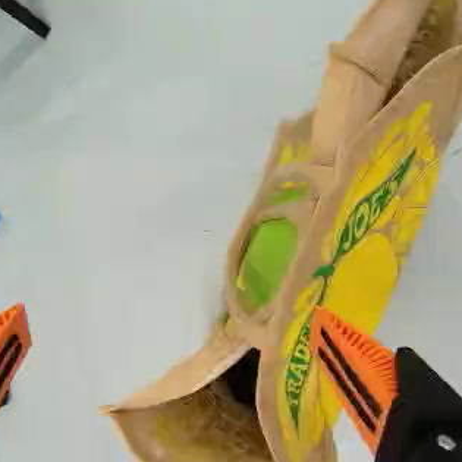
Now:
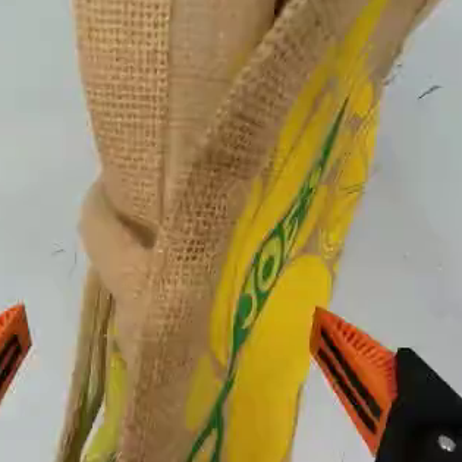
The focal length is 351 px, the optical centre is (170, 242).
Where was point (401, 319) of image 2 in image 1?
[450, 318]
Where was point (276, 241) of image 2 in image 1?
[367, 206]
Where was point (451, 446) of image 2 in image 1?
on the gripper
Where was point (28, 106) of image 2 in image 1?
[210, 137]
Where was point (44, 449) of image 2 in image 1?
[157, 373]
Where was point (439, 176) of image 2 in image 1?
out of view
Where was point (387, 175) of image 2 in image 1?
[450, 212]
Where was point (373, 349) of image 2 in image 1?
on the gripper
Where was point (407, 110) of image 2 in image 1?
out of view
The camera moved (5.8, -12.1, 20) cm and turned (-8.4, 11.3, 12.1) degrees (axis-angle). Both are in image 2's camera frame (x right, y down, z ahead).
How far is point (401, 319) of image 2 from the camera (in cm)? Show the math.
Match in image 1: (450, 318)
Lens distortion: small
Without the rotation = (450, 318) rotated by (8.4, -11.3, -12.1) degrees = (353, 214)
Shift in y = 214 - 319 = -105 px
Pixels from centre = 214 - 242 = -28 px
Depth = (focal length * move down - pixels from centre * move ahead) / shift = (351 * (-12.1) - (-28) * 20) / (-105) = (-4247.1 - (-560)) / (-105) = -3687.1 / (-105) = 35.1 cm
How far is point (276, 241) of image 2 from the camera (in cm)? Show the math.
Match in image 1: (367, 206)
Lens distortion: small
Without the rotation = (367, 206) rotated by (8.4, -11.3, -12.1) degrees = (273, 126)
Shift in y = 126 - 241 = -115 px
Pixels from centre = 126 - 242 = -116 px
Depth = (focal length * move down - pixels from centre * move ahead) / shift = (351 * (-12.1) - (-116) * 20) / (-115) = (-4247.1 - (-2320)) / (-115) = -1927.1 / (-115) = 16.8 cm
